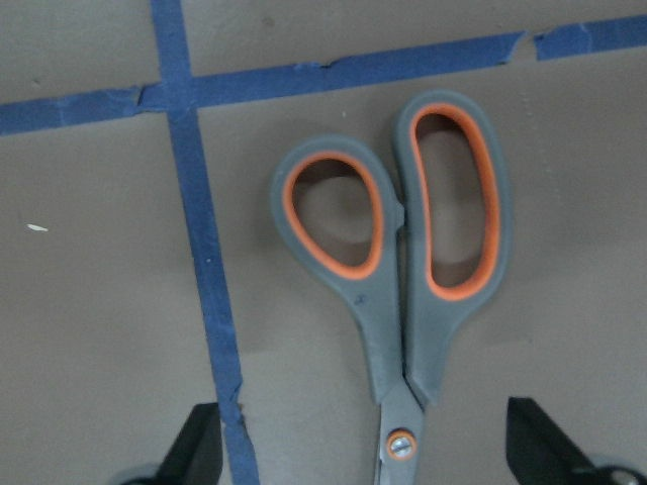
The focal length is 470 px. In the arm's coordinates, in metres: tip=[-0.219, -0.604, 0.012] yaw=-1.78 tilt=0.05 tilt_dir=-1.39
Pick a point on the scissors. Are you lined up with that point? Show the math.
Scissors: at (405, 349)
Where the gripper would land: (356, 397)
Error right in the picture ≈ 0.018 m
Error up in the picture ≈ 0.018 m
Picture right, in the arm's axes = (cos(yaw), sin(yaw)) = (cos(-1.78), sin(-1.78)) = (-0.208, -0.978)
Picture up, in the arm's axes = (-sin(yaw), cos(yaw)) = (0.978, -0.208)
Move = error right × picture right + error up × picture up = 0.018 × (-0.208, -0.978) + 0.018 × (0.978, -0.208) = (0.014, -0.021) m
Target = tip + move = (-0.219, -0.604) + (0.014, -0.021) = (-0.205, -0.625) m
Length of the move = √(0.014² + (-0.021)²) = 0.025 m
Lined up (within 0.02 m)? 0.025 ≥ 0.02, so no
